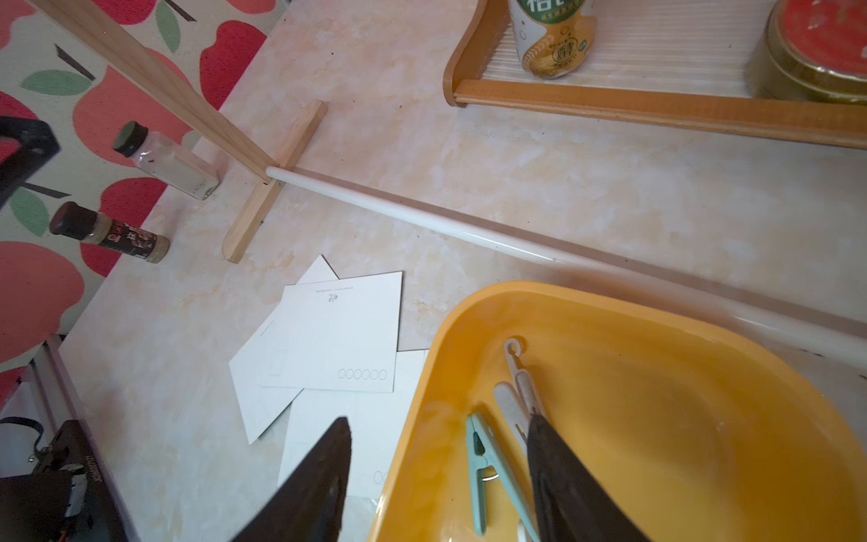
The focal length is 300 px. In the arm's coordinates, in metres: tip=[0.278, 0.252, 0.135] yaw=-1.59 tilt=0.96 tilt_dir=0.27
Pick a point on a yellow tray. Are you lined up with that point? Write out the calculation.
Yellow tray: at (711, 441)
Spot straight below the gripper: (505, 425)
Error right in the image ≈ 0.106 m
Error up in the image ≈ -0.005 m
Image right, in the arm's axes = (cos(yaw), sin(yaw)) = (cos(-1.59), sin(-1.59)) = (-0.019, -1.000)
Image up, in the arm's axes = (-sin(yaw), cos(yaw)) = (1.000, -0.019)
Move = error right * image right + error up * image up = 0.106 * (-0.019, -1.000) + (-0.005) * (1.000, -0.019) = (-0.007, -0.106) m
Goal = tip + move = (0.278, 0.252) + (-0.007, -0.106) = (0.271, 0.146) m
Distance to move = sqrt((-0.007)^2 + (-0.106)^2) = 0.106 m
Lined up (within 0.02 m)? 0.106 >= 0.02, so no
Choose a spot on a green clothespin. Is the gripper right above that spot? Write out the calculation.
Green clothespin: at (483, 448)
Spot straight below the gripper: (505, 425)
Error right in the image ≈ -0.015 m
Error up in the image ≈ -0.012 m
Image right, in the arm's axes = (cos(yaw), sin(yaw)) = (cos(-1.59), sin(-1.59)) = (-0.019, -1.000)
Image up, in the arm's axes = (-sin(yaw), cos(yaw)) = (1.000, -0.019)
Move = error right * image right + error up * image up = -0.015 * (-0.019, -1.000) + (-0.012) * (1.000, -0.019) = (-0.012, 0.015) m
Goal = tip + move = (0.278, 0.252) + (-0.012, 0.015) = (0.266, 0.267) m
Distance to move = sqrt((-0.012)^2 + 0.015^2) = 0.019 m
Lined up (within 0.02 m)? 0.019 < 0.02, so yes
